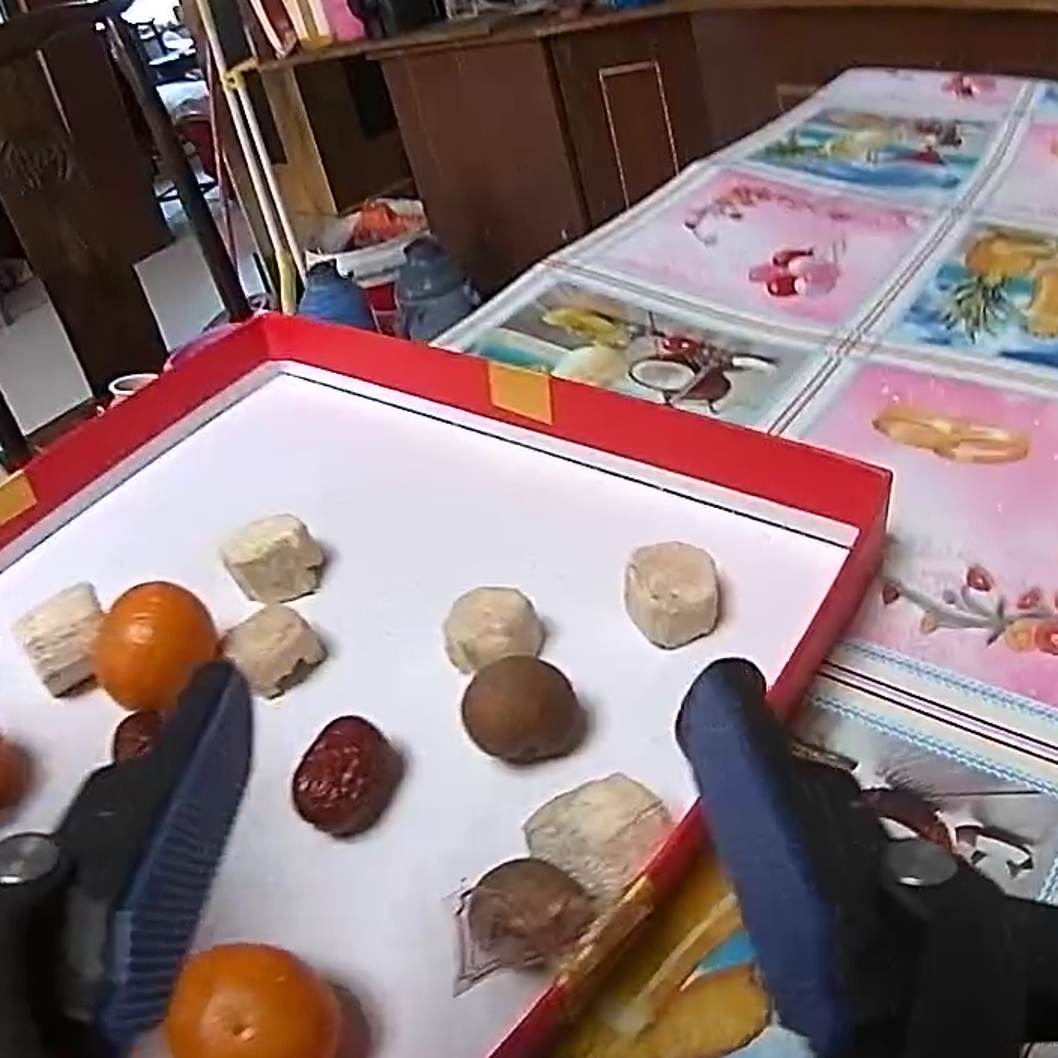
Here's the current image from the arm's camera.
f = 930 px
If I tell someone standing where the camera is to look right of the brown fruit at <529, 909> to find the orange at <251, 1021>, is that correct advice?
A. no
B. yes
A

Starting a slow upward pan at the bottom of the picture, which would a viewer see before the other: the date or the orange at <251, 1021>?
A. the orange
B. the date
A

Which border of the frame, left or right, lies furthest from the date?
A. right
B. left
A

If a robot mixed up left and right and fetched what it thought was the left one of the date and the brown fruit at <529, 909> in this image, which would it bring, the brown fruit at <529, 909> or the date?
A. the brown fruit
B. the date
A

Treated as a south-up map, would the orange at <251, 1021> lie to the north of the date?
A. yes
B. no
A

